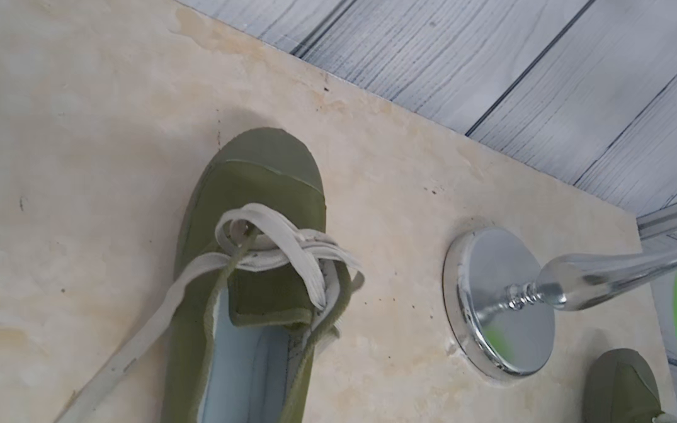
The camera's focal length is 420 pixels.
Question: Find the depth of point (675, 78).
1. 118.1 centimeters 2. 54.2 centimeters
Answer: 2.

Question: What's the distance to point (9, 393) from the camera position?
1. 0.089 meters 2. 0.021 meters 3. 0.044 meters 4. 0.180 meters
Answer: 4.

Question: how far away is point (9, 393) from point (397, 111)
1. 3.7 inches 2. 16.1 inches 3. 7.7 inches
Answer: 2.

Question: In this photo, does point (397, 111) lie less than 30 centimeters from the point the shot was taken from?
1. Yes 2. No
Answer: 2.

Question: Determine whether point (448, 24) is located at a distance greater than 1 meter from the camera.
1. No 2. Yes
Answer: 1.

